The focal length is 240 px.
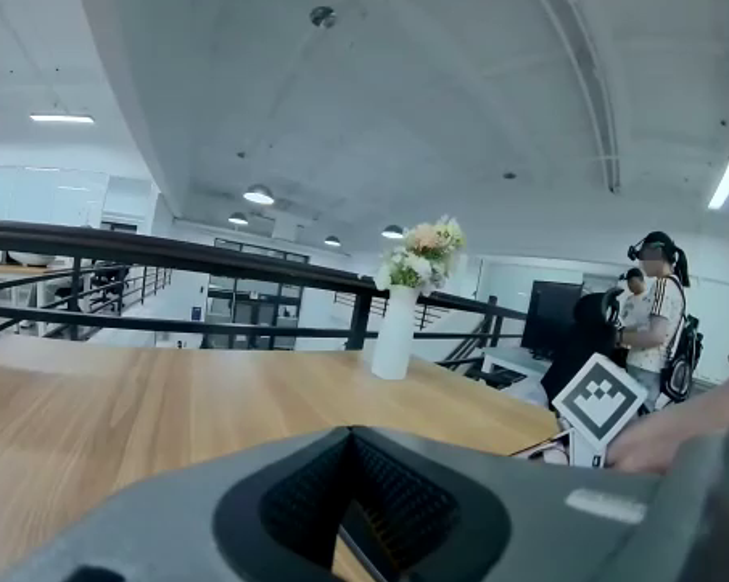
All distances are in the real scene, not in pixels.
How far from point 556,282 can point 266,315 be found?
680.2 cm

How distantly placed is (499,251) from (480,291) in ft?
3.877

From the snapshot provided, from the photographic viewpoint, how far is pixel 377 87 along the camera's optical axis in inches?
101.34

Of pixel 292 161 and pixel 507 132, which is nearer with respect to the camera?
pixel 507 132

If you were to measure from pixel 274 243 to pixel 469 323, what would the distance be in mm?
5283

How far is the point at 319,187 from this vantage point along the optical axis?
519.4 cm

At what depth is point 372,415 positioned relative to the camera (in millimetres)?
401

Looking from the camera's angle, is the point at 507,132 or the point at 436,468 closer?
the point at 436,468

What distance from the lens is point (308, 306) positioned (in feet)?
23.538

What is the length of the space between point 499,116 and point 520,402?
363.2cm

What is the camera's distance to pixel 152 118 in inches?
66.62

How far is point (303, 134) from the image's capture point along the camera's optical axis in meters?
3.482

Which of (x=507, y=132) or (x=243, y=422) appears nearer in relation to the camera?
(x=243, y=422)

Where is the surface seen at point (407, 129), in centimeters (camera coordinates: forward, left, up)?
(331.2, -67.0, 242.2)

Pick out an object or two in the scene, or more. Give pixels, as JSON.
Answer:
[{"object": "desk", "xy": [65, 420]}]

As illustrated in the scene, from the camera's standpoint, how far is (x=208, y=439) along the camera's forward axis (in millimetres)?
238

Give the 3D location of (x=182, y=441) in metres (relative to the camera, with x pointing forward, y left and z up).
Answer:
(0.219, 0.221, -0.182)

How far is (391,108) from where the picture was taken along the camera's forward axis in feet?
9.579
